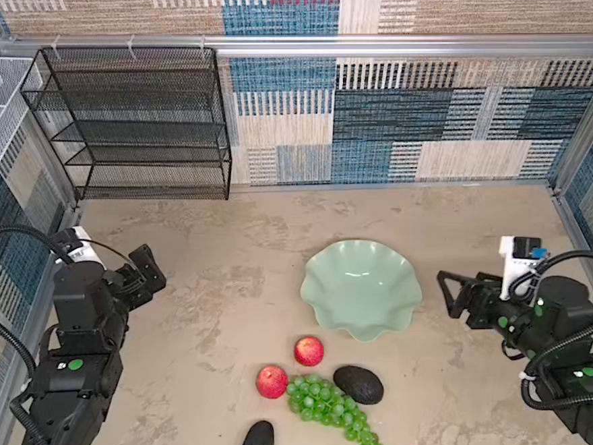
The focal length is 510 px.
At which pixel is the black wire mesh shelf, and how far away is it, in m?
(116, 122), 1.125 m
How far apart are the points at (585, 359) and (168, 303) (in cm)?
74.0
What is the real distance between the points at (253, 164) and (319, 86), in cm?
26.0
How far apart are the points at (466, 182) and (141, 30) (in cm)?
82.4
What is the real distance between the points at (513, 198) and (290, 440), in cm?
77.5
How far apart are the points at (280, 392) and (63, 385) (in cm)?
41.9
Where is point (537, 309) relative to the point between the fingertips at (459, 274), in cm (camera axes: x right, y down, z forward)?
4.0, 3.1, -18.2
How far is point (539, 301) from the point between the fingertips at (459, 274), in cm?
19.3
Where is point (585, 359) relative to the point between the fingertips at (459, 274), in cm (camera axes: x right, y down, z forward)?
10.0, 9.2, -18.1
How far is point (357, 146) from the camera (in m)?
1.197
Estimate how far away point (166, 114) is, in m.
1.109
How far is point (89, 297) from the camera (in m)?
0.583
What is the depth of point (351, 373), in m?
0.890
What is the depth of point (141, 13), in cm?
92.7
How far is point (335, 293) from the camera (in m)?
1.036
